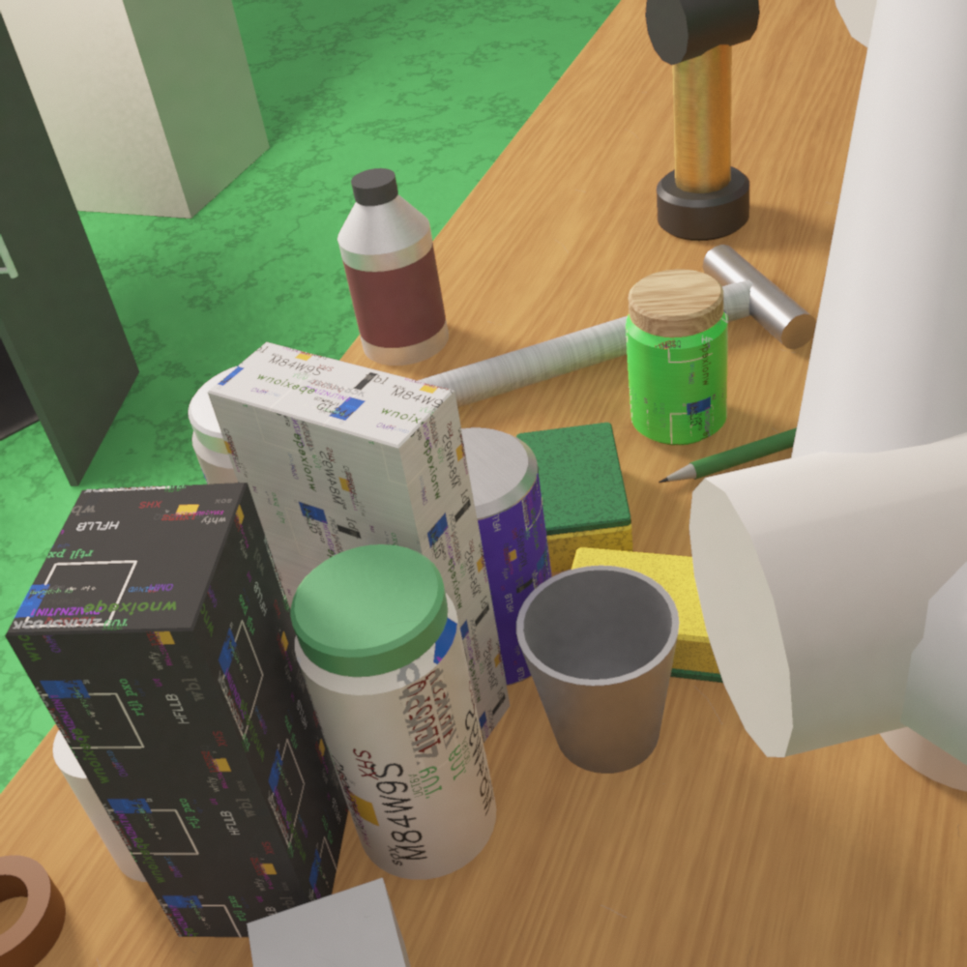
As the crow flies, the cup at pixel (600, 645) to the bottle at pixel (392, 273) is 33cm.
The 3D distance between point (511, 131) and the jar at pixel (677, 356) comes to 223cm.
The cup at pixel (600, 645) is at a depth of 56cm.
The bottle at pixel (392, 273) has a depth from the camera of 78cm.
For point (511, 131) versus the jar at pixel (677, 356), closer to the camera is the jar at pixel (677, 356).
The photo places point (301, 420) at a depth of 45cm.
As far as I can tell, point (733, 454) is 69cm from the camera.
